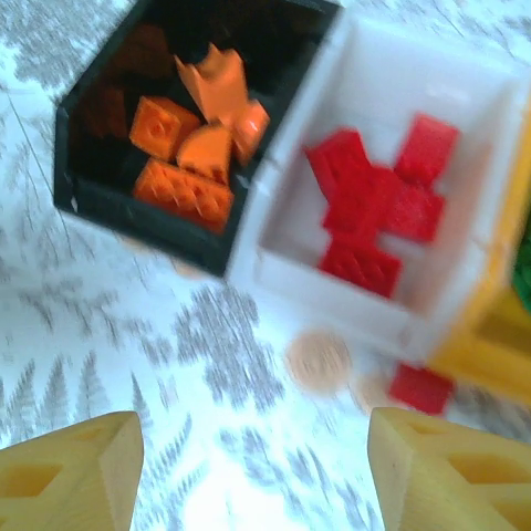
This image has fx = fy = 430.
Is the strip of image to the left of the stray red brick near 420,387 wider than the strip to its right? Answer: Yes.
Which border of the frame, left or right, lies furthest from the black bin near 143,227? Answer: Right.
